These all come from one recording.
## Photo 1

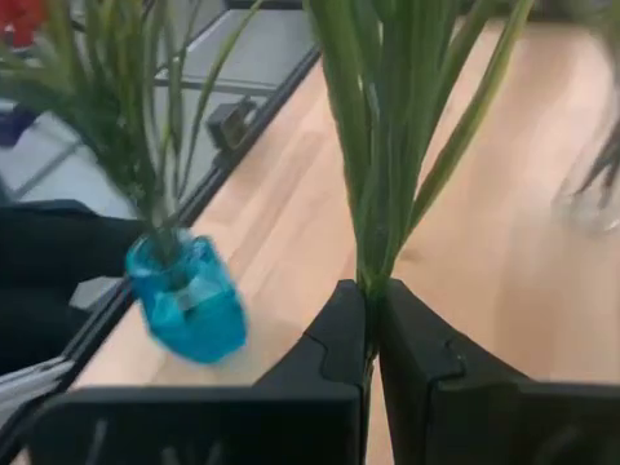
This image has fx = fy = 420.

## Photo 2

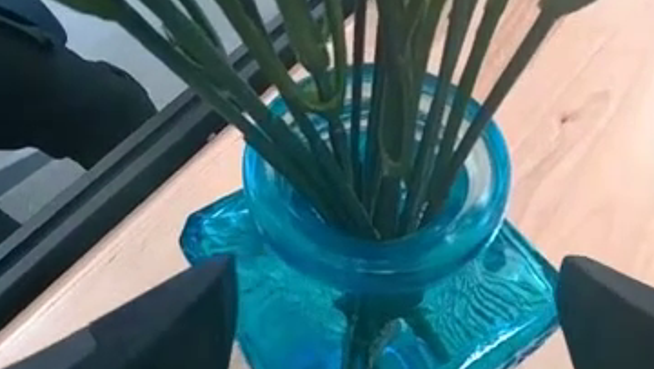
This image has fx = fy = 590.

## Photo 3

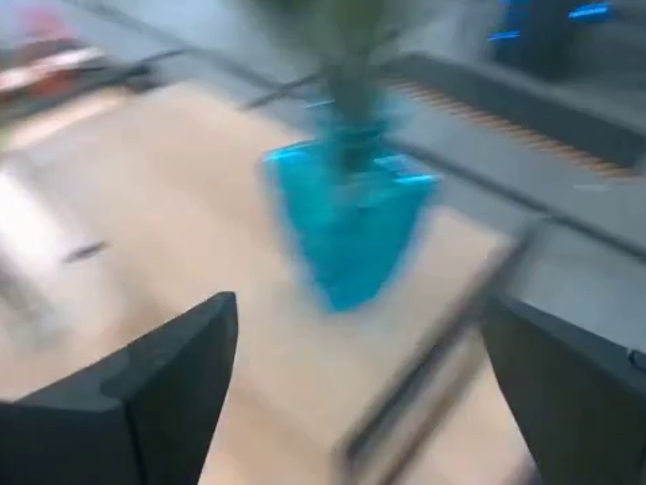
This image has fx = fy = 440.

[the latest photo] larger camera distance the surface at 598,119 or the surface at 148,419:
surface at 598,119
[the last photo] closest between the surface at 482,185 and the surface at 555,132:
surface at 482,185
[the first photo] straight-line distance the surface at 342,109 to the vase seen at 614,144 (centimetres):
36.7
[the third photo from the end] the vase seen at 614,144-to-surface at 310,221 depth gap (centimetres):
10.9
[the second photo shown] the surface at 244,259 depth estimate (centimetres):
13.5
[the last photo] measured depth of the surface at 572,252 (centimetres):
172.6
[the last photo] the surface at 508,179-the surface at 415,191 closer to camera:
surface at 415,191
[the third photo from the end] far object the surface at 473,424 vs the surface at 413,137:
surface at 413,137
